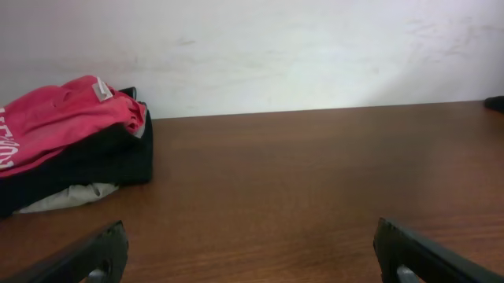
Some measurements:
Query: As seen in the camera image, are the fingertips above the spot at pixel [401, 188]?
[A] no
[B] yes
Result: A
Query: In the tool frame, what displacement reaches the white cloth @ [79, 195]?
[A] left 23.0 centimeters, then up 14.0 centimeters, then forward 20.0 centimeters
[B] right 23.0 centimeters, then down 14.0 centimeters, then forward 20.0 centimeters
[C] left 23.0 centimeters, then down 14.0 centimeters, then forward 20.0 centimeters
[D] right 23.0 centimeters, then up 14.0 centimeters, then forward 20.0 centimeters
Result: C
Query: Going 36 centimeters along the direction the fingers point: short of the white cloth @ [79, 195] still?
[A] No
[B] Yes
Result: A
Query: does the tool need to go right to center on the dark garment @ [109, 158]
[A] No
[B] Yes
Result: A
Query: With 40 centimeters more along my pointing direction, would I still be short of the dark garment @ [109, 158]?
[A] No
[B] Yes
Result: A
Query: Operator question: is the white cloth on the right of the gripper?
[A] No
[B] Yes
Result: A
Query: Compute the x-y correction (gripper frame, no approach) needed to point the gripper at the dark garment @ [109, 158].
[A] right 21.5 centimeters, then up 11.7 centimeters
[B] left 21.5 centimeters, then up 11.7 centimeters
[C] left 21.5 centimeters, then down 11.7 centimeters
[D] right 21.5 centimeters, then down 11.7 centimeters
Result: C
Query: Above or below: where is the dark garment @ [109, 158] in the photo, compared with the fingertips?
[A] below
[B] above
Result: B
